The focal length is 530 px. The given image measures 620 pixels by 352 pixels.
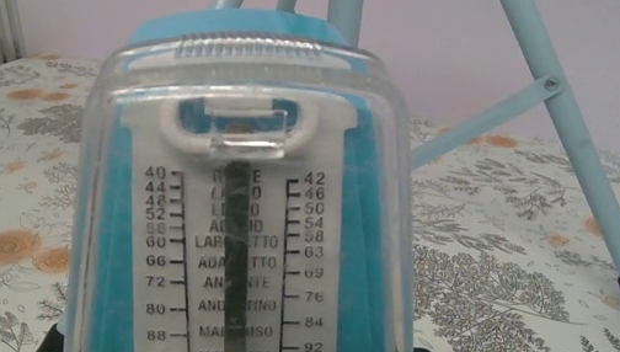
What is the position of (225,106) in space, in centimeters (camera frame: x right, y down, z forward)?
(-1.2, -0.9, 7.2)

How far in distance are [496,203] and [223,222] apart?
1.345 feet

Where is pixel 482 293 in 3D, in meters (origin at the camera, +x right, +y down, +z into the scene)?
(0.106, 0.074, 0.346)

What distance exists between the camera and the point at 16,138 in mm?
487

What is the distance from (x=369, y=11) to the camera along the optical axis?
0.580m

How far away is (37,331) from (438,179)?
13.54 inches

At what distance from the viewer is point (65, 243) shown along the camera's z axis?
349 millimetres

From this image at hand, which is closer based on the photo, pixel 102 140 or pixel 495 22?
pixel 102 140

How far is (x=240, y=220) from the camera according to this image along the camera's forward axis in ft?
0.240

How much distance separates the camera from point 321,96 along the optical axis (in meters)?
0.075

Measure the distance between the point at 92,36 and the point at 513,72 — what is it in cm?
53.4

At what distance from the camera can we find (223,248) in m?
0.073

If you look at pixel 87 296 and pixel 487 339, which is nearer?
pixel 87 296

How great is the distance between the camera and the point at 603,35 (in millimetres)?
522

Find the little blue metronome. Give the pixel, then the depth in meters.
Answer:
(239, 270), 0.074 meters

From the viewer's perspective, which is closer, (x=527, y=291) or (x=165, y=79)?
(x=165, y=79)

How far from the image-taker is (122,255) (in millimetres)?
71
